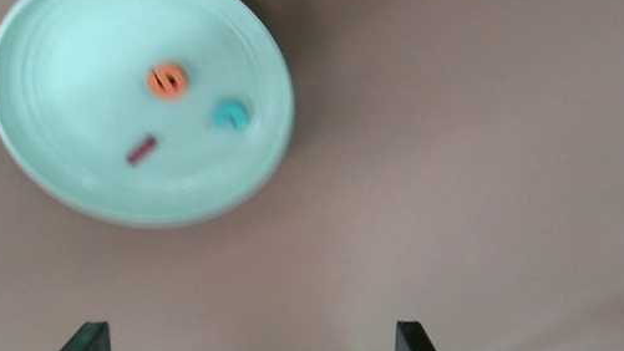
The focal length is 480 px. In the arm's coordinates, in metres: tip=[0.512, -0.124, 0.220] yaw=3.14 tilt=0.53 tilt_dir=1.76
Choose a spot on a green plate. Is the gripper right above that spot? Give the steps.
Green plate: pixel (130, 156)
Spot straight below the gripper: (234, 70)
Offset right in the picture ≈ -0.084 m
Offset up in the picture ≈ -0.064 m
Picture right, in the arm's axes = (cos(yaw), sin(yaw)) = (cos(3.14), sin(3.14)) = (-1.000, 0.002)
Picture up, in the arm's axes = (-sin(yaw), cos(yaw)) = (-0.002, -1.000)
Move = offset right × picture right + offset up × picture up = -0.084 × (-1.000, 0.002) + (-0.064) × (-0.002, -1.000) = (0.084, 0.064) m
New position = tip + move = (0.512, -0.124) + (0.084, 0.064) = (0.596, -0.060) m
Length of the move = √(0.084² + 0.064²) = 0.106 m
Lined up (within 0.02 m)? 0.106 ≥ 0.02, so no
